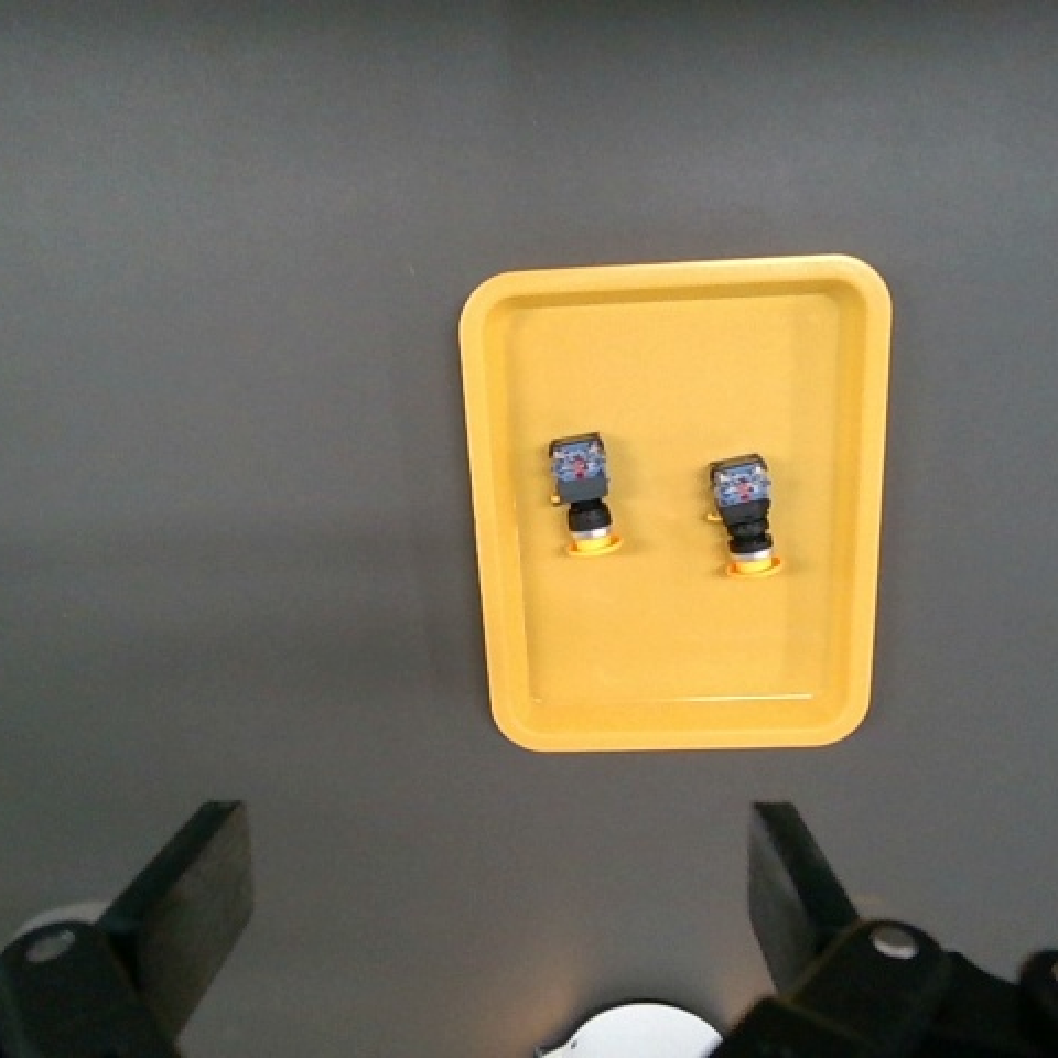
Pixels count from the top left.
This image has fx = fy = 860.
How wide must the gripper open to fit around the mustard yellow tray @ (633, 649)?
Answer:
10.4 in
